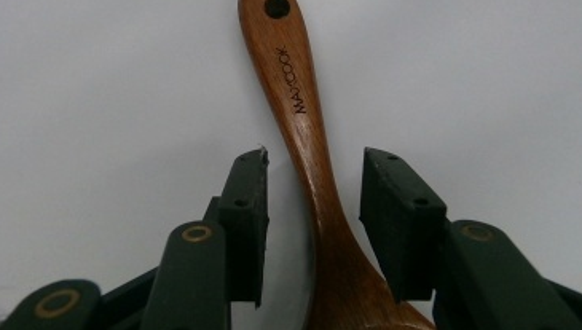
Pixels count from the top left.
Q: I want to know how far the handle located at <295, 86> is from the camera. (in metres)
Write not visible for anything that's not in the picture.
A: 0.119 meters
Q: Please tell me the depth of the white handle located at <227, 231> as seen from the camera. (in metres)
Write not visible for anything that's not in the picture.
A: not visible
Q: How far away from the viewer does the point at <163, 55> sit? (in metres)
A: 0.130 meters
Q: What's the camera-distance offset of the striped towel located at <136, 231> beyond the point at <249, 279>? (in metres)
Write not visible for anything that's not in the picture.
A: not visible
